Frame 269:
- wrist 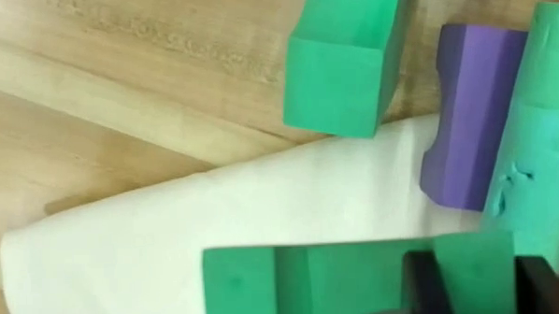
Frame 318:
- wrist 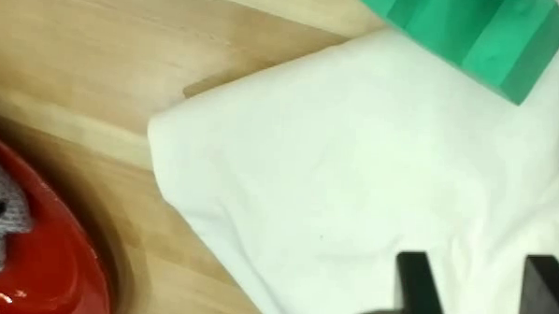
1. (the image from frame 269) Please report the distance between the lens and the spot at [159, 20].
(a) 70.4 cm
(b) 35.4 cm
b
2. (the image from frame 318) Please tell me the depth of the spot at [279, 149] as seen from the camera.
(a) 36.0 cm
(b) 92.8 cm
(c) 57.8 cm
a
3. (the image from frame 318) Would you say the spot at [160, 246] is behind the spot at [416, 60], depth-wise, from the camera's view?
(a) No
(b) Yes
b
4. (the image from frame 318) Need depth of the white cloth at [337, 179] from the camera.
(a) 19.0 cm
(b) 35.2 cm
b
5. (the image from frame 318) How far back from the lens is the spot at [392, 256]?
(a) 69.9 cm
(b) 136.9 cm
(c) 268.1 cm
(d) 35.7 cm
d
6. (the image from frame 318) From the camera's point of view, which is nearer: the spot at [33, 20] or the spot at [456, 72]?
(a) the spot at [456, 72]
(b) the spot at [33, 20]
a
